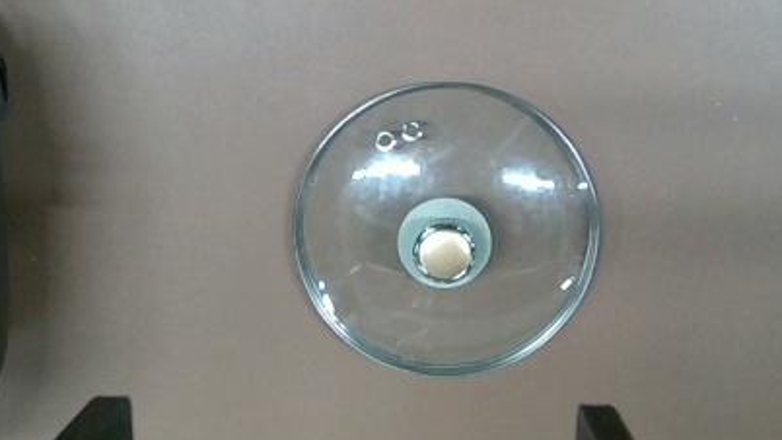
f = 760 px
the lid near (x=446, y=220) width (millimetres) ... 244
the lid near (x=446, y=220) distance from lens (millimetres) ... 552
